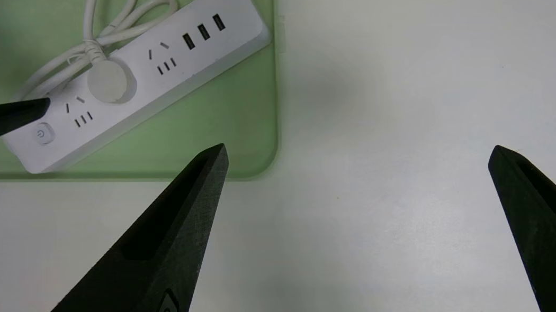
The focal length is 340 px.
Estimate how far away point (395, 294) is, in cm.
31.5
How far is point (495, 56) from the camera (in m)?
0.287
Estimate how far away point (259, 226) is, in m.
0.315
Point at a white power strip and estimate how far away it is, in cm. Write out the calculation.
Location: (215, 31)
Edge pixels: (18, 157), (254, 7)
Size in the image = √((254 - 18)² + (157 - 7)²) = 280 px
Actual size ≈ 23.4 cm
Depth = focal length × actual size / size in the image = 340 × 23.4 / 280 = 28.4 cm
